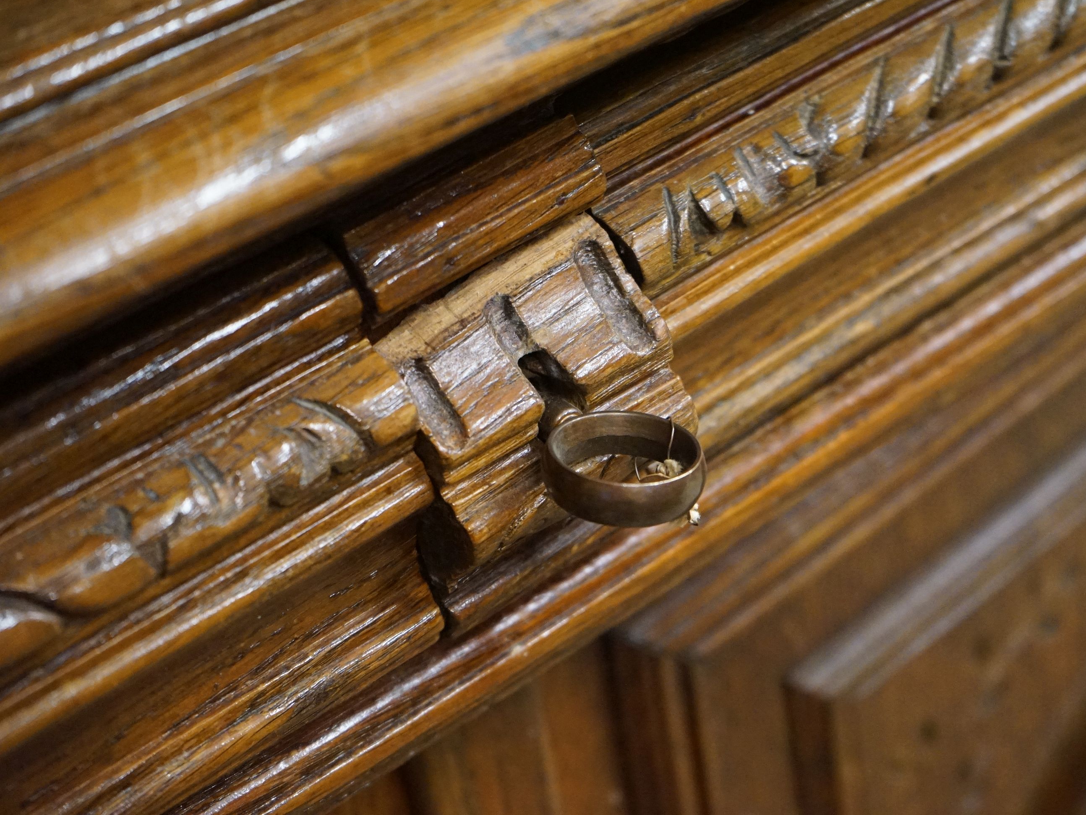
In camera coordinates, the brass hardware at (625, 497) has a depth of 10.2 inches.
